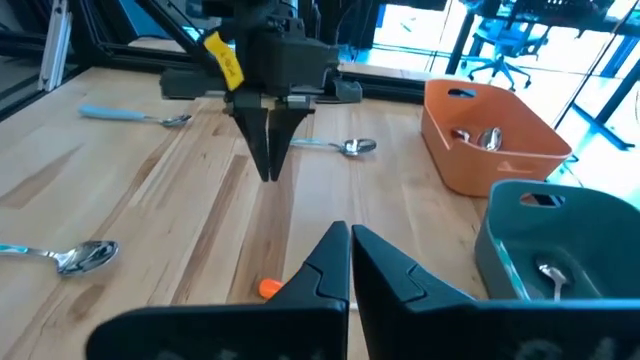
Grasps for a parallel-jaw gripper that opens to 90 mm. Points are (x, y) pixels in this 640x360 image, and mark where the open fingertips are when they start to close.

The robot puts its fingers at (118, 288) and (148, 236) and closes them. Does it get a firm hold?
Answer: No

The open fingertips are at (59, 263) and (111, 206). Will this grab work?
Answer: No

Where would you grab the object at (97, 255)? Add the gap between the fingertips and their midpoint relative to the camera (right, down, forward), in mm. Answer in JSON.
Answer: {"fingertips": [[74, 287], [107, 234]], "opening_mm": 56, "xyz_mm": [-207, 70, 284]}

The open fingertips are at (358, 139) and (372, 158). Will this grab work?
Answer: Yes

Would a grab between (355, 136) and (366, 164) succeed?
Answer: Yes

